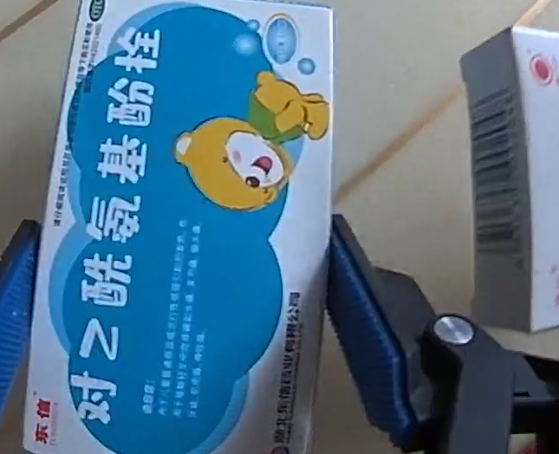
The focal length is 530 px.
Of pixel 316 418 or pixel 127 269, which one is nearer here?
pixel 127 269

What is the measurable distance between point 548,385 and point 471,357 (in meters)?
0.017

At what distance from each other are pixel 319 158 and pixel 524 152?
0.043 m

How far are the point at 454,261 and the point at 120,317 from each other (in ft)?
0.318

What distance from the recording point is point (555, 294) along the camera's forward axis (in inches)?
3.75

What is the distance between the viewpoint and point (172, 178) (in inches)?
4.18

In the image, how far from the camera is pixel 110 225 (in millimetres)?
103

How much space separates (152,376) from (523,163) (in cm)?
8.2

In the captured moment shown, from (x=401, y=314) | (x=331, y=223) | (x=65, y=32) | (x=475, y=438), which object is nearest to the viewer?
(x=475, y=438)

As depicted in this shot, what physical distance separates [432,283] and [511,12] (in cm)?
9.2

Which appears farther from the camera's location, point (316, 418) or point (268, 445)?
point (316, 418)

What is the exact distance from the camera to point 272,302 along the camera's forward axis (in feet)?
0.351

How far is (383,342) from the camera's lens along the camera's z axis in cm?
8.5

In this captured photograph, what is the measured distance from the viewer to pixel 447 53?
153 mm

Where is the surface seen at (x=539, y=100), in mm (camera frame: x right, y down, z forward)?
(53, -22, 95)

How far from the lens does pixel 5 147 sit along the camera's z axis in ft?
0.442

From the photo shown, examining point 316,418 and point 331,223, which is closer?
point 331,223

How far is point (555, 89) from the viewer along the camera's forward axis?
9.6 cm

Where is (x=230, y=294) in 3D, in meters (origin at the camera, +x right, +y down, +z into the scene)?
(-0.009, 0.013, 0.106)

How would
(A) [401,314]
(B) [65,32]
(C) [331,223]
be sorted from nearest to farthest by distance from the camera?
(A) [401,314]
(C) [331,223]
(B) [65,32]

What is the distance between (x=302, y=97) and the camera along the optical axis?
0.370ft

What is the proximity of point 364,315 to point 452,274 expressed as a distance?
68 millimetres

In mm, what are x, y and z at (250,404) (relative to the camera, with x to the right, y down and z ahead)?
(-5, 36, 103)
